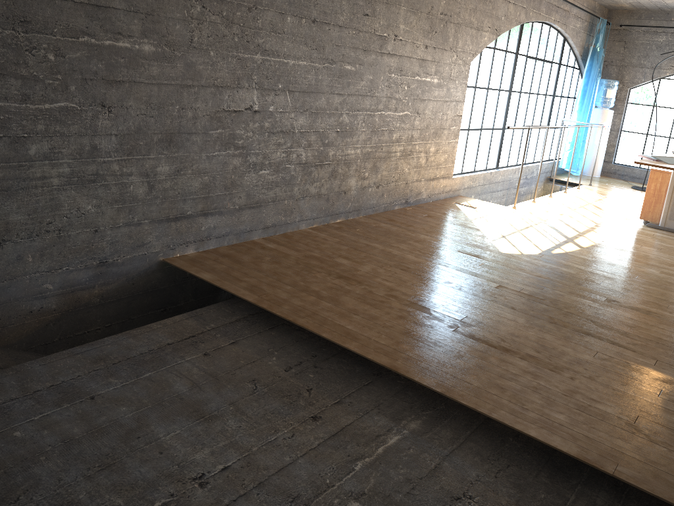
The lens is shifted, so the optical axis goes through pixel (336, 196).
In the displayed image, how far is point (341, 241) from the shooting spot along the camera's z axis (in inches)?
161

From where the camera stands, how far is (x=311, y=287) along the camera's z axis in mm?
3167

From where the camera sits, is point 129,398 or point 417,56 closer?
point 129,398

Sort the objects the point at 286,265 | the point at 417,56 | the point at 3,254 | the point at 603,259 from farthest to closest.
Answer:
the point at 417,56 → the point at 603,259 → the point at 286,265 → the point at 3,254

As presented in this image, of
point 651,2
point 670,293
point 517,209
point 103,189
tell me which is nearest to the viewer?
point 103,189

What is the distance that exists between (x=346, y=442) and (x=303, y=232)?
7.39 ft

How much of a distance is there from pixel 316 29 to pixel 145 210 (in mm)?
1672

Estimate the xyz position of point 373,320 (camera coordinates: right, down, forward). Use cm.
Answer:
(18, 61, 284)

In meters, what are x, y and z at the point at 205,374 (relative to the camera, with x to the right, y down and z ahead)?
(-0.53, 0.72, 2.34)

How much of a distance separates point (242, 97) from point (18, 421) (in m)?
2.15

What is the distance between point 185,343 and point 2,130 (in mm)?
1214

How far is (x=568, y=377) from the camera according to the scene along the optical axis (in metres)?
2.50

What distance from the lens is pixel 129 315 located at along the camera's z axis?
3.24 meters

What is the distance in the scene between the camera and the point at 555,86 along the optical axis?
7.97 m

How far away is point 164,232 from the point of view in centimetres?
330

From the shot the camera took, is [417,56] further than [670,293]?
Yes

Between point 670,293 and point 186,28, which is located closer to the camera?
point 186,28

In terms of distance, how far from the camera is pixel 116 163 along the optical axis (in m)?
2.97

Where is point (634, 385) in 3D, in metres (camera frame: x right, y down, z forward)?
(1.27, 0.81, 2.49)

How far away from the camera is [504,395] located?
7.50ft

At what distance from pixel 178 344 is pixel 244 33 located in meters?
1.85

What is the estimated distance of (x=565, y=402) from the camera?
2.29m

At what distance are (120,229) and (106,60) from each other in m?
0.87
